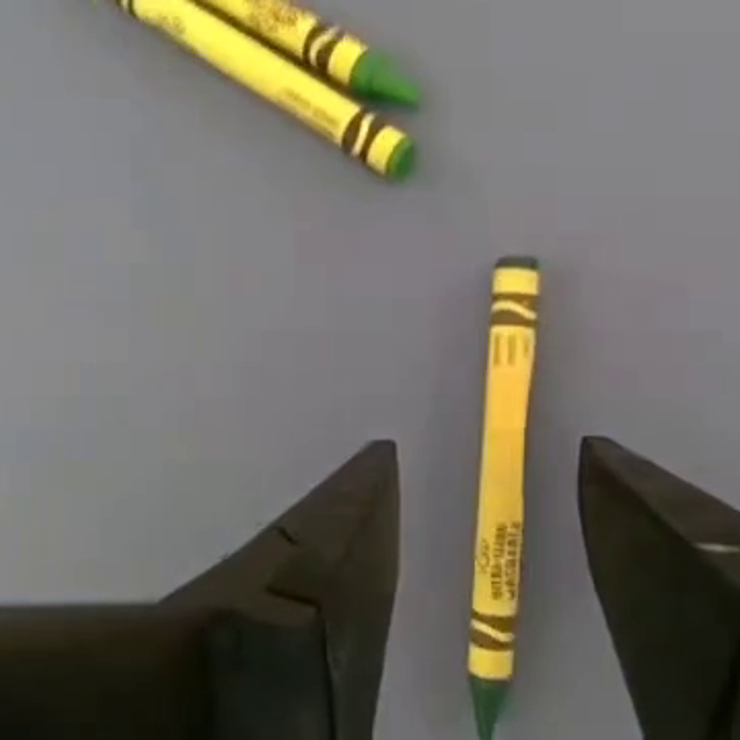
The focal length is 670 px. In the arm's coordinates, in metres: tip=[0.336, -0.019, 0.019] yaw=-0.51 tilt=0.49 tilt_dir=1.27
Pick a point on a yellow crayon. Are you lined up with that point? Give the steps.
Yellow crayon: pixel (498, 484)
Where the gripper would land: (491, 478)
Gap right in the picture ≈ 0.001 m
Gap up in the picture ≈ 0.000 m
Picture right, in the arm's axes = (cos(yaw), sin(yaw)) = (cos(-0.51), sin(-0.51)) = (0.873, -0.488)
Picture up, in the arm's axes = (-sin(yaw), cos(yaw)) = (0.488, 0.873)
Move = gap right × picture right + gap up × picture up = 0.001 × (0.873, -0.488) + 0.000 × (0.488, 0.873) = (0.001, 0.000) m
New position = tip + move = (0.336, -0.019) + (0.001, 0.000) = (0.337, -0.019) m
Length of the move = √(0.001² + 0.000²) = 0.001 m
Lined up (within 0.02 m)? 0.001 < 0.02, so yes
